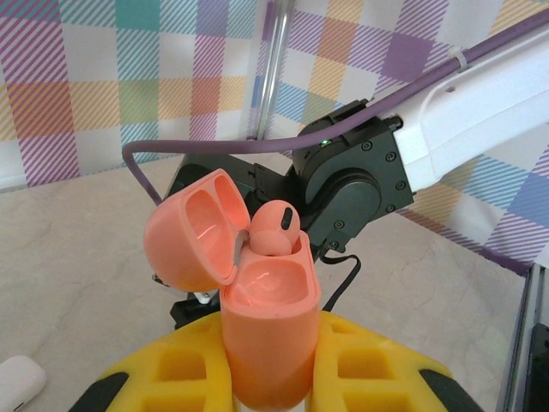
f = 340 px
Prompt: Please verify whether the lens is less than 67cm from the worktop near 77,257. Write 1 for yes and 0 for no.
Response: 1

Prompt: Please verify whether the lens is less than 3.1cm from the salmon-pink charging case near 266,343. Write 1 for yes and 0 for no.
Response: 0

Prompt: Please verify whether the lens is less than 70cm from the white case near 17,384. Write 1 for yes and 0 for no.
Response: 1

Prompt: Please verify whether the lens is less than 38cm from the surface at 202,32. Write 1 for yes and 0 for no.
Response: 0

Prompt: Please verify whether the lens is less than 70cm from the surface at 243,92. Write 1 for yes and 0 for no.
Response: 0

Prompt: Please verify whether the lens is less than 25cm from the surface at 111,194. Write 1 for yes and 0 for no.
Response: 0

